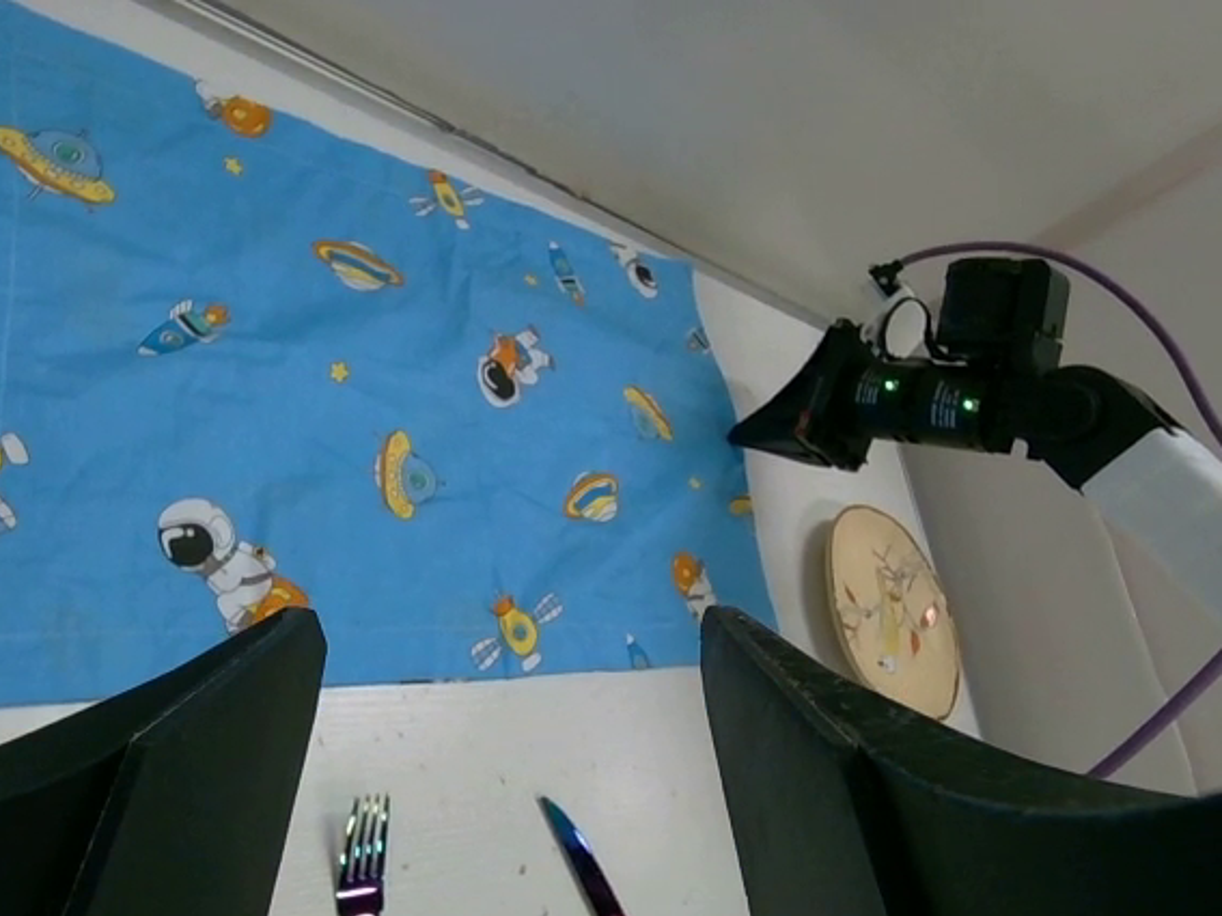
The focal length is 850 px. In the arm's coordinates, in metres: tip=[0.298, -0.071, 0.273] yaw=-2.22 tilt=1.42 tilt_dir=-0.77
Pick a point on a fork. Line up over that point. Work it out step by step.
Fork: pixel (363, 861)
Where the gripper would land: (125, 815)
Error right in the image ~ 0.105 m
Error up in the image ~ -0.009 m
Image right, in the arm's axes = (cos(yaw), sin(yaw)) = (cos(-2.22), sin(-2.22)) = (-0.605, -0.797)
Image up, in the arm's axes = (-sin(yaw), cos(yaw)) = (0.797, -0.605)
Move = error right * image right + error up * image up = 0.105 * (-0.605, -0.797) + (-0.009) * (0.797, -0.605) = (-0.071, -0.078) m
Goal = tip + move = (0.298, -0.071) + (-0.071, -0.078) = (0.227, -0.149) m
Length of the move = sqrt((-0.071)**2 + (-0.078)**2) = 0.105 m
Lined up before moving (within 0.02 m)? 0.105 >= 0.02, so no
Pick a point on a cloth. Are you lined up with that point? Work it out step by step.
Cloth: pixel (253, 365)
Where the gripper would land: (125, 815)
Error right in the image ~ 0.014 m
Error up in the image ~ 0.229 m
Image right, in the arm's axes = (cos(yaw), sin(yaw)) = (cos(-2.22), sin(-2.22)) = (-0.605, -0.797)
Image up, in the arm's axes = (-sin(yaw), cos(yaw)) = (0.797, -0.605)
Move = error right * image right + error up * image up = 0.014 * (-0.605, -0.797) + 0.229 * (0.797, -0.605) = (0.174, -0.150) m
Goal = tip + move = (0.298, -0.071) + (0.174, -0.150) = (0.472, -0.221) m
Length of the move = sqrt(0.174**2 + (-0.150)**2) = 0.230 m
Lined up (within 0.02 m)? 0.230 >= 0.02, so no
